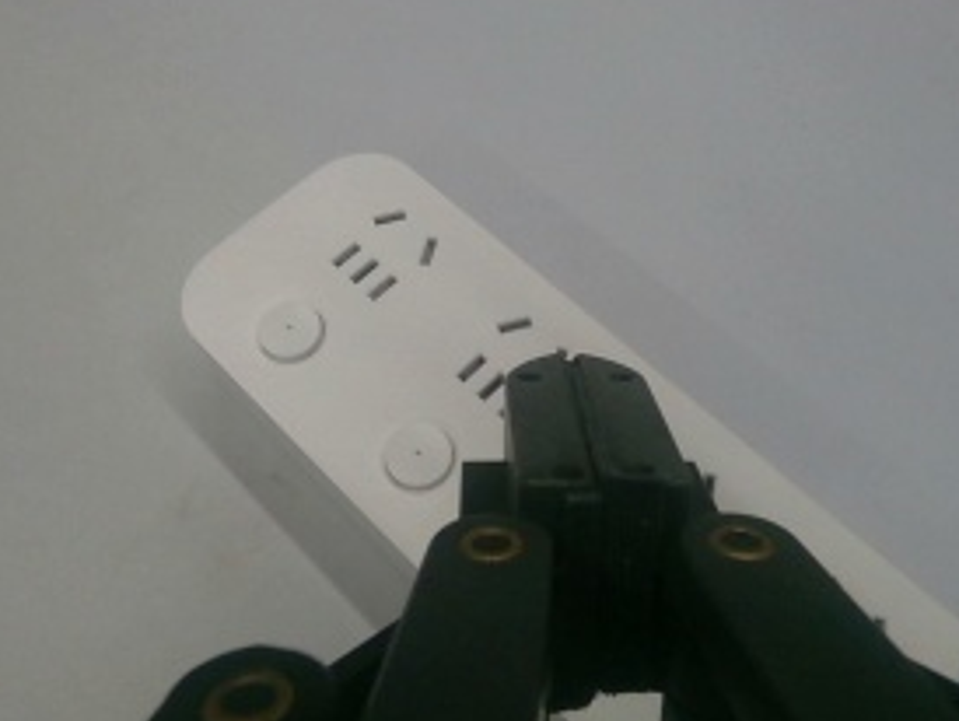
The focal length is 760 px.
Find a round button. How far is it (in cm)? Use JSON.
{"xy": [421, 460], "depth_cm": 15.9}
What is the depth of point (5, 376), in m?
0.201
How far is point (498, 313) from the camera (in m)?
0.174
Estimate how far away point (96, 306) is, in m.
0.210
